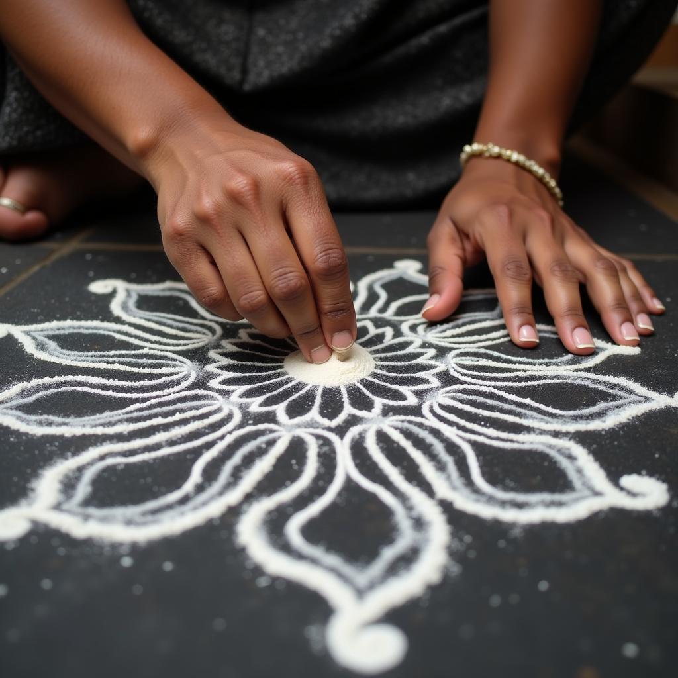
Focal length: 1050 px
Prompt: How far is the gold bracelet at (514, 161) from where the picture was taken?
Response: 23.9 inches

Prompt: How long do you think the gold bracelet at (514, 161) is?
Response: 2.4 inches

